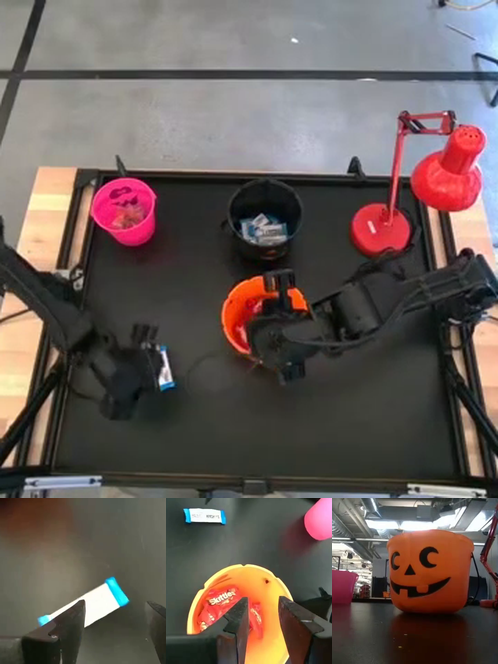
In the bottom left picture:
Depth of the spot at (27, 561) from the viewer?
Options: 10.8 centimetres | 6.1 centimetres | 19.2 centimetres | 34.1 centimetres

19.2 centimetres

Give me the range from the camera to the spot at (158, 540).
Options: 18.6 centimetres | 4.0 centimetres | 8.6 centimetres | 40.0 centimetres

18.6 centimetres

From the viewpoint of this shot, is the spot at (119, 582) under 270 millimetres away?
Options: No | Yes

Yes

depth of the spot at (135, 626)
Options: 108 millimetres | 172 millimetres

172 millimetres

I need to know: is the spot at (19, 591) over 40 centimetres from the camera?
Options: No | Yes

No

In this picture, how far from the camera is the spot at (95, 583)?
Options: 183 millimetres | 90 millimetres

183 millimetres

